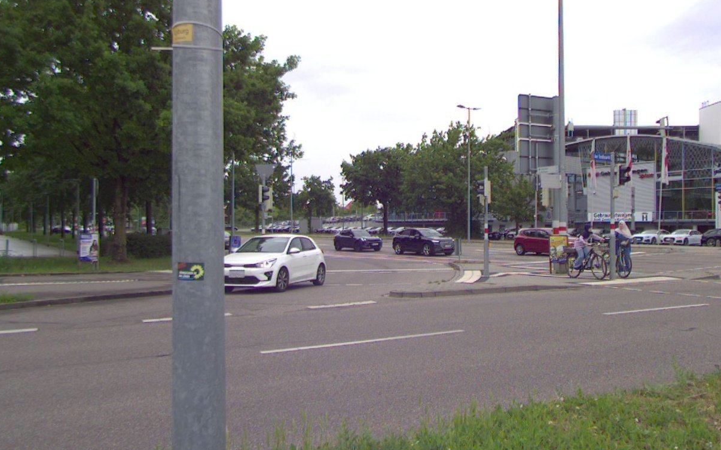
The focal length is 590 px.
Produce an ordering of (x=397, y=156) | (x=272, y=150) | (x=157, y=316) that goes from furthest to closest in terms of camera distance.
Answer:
(x=397, y=156) > (x=272, y=150) > (x=157, y=316)

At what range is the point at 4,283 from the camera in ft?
45.8

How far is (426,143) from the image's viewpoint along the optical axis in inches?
2459

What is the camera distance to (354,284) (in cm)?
1492

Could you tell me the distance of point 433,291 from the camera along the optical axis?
12.7 meters

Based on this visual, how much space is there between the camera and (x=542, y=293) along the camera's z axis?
1224 centimetres

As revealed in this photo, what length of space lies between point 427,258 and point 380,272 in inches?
336

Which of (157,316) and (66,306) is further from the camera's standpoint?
(66,306)

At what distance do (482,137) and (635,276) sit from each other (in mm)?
49764

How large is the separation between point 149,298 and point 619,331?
29.1ft

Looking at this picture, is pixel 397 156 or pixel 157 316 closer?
pixel 157 316

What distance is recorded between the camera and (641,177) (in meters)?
66.2

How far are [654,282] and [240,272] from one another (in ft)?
33.8

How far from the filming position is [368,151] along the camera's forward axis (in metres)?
72.4

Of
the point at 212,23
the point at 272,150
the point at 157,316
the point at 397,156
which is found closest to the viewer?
the point at 212,23

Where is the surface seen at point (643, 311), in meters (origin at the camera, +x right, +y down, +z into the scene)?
(4.73, 1.38, 9.84)

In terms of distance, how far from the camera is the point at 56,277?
1602 centimetres

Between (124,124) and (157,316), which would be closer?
(157,316)

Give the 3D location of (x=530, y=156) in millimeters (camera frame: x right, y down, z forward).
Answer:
(6337, -2476, 21891)

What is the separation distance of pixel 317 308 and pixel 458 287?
4.00 metres

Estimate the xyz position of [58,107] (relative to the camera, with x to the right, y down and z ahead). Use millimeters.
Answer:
(-10515, -3927, 20473)

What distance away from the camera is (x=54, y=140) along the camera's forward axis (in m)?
24.4

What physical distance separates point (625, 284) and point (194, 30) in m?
14.2
